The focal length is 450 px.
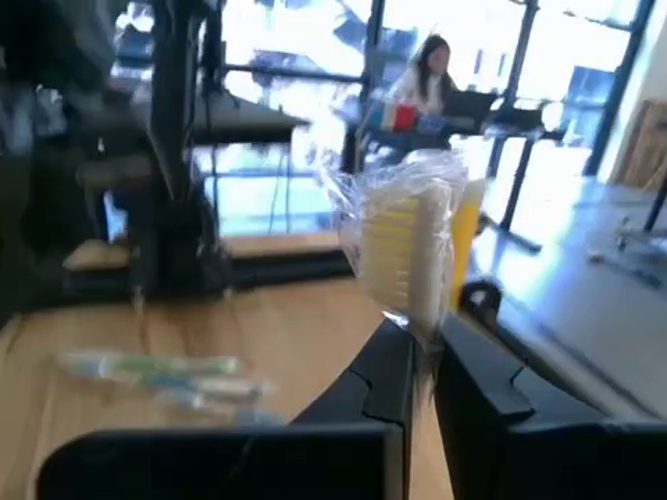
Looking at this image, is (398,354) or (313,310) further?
(313,310)

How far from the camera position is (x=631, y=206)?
384.9cm

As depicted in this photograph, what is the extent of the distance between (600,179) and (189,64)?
4923 mm

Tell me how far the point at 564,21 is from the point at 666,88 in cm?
122.3

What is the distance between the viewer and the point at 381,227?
9.6cm

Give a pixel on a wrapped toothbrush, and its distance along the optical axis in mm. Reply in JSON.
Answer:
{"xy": [409, 250], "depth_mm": 95}

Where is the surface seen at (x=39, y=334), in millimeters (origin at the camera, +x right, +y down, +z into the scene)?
(-315, 91, 521)

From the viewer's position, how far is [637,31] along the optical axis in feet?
12.73

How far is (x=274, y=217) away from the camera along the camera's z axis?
2.98 m

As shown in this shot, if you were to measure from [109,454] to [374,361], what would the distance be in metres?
0.05

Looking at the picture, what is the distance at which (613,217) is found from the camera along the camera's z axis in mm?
3750

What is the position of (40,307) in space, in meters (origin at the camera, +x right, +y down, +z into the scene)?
(-0.339, 0.067, 0.562)

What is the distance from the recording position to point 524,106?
272.0cm

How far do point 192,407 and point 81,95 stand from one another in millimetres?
283

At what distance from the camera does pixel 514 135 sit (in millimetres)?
2691

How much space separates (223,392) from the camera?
45.8cm

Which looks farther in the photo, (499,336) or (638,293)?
(638,293)

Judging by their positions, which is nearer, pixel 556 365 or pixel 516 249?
pixel 556 365
